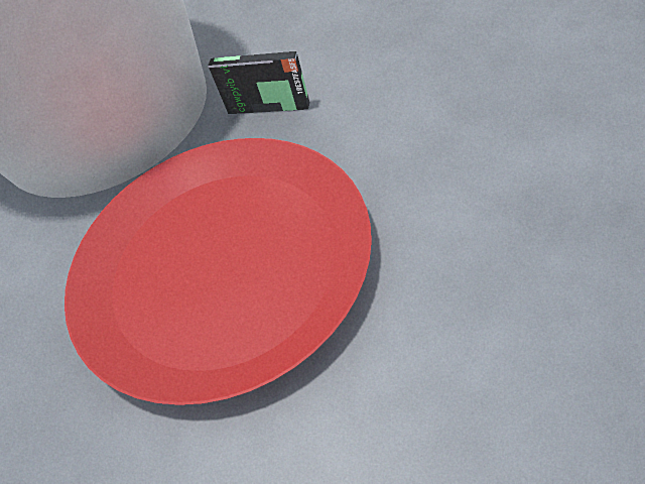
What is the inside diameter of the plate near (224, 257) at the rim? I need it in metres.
roughly 0.18 m
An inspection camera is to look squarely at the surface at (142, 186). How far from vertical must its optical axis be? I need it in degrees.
roughly 33°
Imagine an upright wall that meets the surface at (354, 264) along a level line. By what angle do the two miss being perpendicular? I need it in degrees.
roughly 31°
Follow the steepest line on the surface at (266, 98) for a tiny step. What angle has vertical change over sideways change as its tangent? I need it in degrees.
roughly 90°
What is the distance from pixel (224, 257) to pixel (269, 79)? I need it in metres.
roughly 0.13 m
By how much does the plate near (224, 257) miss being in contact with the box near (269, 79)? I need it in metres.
roughly 0.04 m
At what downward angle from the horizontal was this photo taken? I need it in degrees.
roughly 53°
